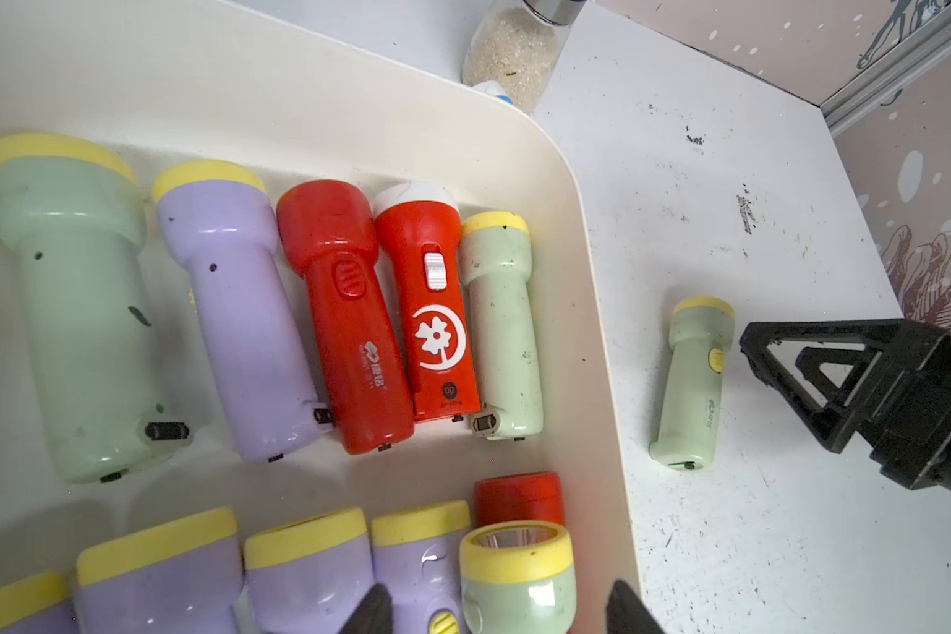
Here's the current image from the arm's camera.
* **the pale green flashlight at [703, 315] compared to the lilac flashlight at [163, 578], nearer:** The lilac flashlight
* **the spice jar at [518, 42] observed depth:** 27.7 cm
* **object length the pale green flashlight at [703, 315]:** 12.3 cm
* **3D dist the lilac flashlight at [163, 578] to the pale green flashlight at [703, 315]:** 32.8 cm
